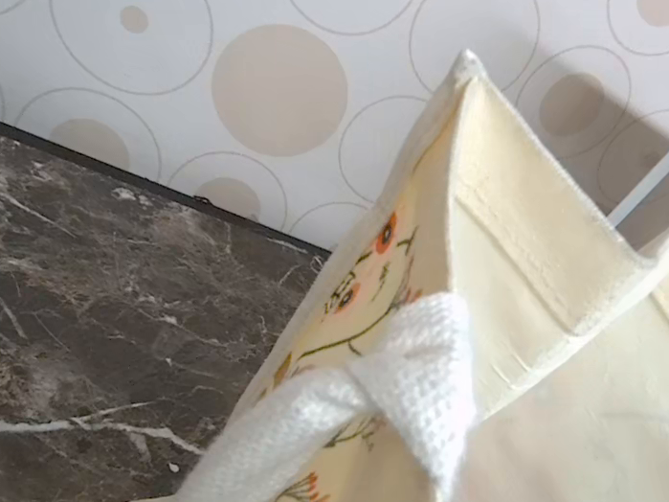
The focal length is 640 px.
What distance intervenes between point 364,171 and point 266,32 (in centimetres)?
14.0

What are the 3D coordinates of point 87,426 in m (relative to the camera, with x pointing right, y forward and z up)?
(-0.137, 0.378, -0.095)

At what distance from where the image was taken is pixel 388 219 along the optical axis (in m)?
0.159

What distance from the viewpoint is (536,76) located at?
21.36 inches

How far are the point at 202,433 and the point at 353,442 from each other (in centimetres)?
31.7

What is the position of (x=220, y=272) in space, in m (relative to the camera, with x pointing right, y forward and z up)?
(-0.083, 0.512, -0.019)

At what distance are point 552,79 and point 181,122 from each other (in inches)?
12.06

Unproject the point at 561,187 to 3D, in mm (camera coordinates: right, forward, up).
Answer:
(64, 176, 16)

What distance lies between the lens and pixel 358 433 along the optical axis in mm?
114

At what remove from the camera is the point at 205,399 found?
429mm

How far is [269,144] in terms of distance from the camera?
566 millimetres

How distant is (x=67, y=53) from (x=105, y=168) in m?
0.078

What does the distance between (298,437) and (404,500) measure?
0.098 ft

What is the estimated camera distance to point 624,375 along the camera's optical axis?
21.3cm

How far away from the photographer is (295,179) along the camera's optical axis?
58.9 centimetres

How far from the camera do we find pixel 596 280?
0.179 meters

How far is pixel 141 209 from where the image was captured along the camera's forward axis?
0.513 metres
